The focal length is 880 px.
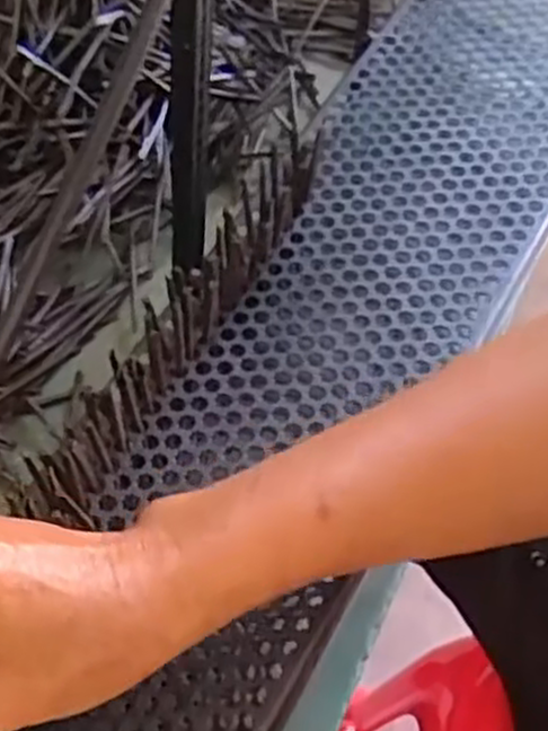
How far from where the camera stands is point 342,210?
480 mm

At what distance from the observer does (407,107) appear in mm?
532

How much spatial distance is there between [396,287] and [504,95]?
0.162 m

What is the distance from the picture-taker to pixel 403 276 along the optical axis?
0.451 metres

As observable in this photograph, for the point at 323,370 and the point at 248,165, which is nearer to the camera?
the point at 323,370

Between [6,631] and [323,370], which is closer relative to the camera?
[6,631]

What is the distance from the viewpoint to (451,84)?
0.548 meters

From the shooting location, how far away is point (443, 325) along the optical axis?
43.3 centimetres

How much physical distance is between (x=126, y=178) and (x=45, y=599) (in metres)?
0.371

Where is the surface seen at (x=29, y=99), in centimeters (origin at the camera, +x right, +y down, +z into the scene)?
(-15.6, -16.5, 56.7)

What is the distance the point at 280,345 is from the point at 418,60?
232mm

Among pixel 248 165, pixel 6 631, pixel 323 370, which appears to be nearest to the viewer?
pixel 6 631

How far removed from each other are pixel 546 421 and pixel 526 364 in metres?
0.022

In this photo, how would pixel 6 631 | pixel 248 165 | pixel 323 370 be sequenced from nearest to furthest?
pixel 6 631, pixel 323 370, pixel 248 165

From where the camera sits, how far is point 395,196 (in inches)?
19.16

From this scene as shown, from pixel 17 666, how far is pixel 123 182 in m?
0.379

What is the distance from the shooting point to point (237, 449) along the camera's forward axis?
0.385 meters

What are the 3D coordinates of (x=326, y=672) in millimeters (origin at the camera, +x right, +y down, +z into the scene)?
(25, 148, 408)

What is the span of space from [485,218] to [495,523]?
8.28 inches

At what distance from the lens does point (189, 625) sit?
26.3 cm

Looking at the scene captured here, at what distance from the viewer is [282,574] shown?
277 millimetres

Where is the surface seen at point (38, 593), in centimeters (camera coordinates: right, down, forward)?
(-6.6, 6.5, 23.6)
